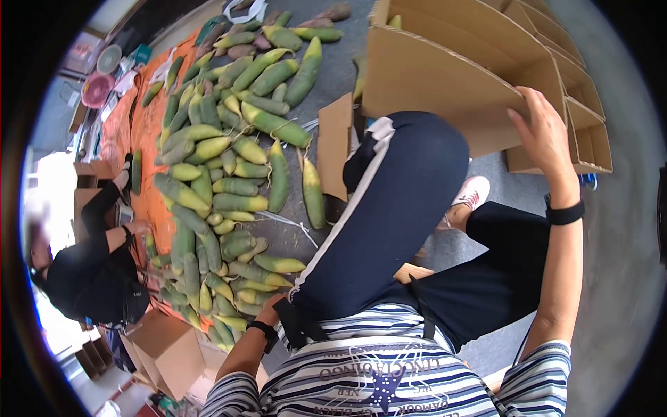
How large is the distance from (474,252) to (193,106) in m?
1.06

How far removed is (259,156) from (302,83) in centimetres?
26.9

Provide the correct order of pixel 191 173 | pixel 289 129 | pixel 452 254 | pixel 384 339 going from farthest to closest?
pixel 452 254 > pixel 289 129 > pixel 191 173 > pixel 384 339

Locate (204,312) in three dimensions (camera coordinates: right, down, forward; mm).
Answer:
(-525, 348, 592)

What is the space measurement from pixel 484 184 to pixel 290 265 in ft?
2.21

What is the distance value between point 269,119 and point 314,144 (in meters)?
0.16

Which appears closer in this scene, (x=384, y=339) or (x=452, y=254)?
(x=384, y=339)

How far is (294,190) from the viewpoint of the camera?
67.2cm

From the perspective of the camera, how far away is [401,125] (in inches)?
8.24

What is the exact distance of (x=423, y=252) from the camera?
63.9cm

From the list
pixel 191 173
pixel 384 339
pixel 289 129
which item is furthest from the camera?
pixel 289 129

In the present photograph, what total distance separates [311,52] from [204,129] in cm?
42.1

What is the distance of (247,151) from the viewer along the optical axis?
55.7cm

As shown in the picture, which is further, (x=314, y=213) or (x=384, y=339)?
(x=314, y=213)

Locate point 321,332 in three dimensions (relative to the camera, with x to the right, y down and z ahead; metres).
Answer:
(-0.043, 0.181, 0.298)

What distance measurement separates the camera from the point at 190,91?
1.665 feet

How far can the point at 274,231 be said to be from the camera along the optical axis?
2.253 feet

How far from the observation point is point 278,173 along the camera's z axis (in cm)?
61.1

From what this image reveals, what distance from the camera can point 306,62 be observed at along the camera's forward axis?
54.8 cm

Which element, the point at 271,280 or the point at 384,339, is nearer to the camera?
the point at 384,339

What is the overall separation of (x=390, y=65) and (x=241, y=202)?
57.0cm

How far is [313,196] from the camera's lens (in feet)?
2.01

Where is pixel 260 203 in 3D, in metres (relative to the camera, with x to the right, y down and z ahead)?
(-0.279, -0.043, 0.636)
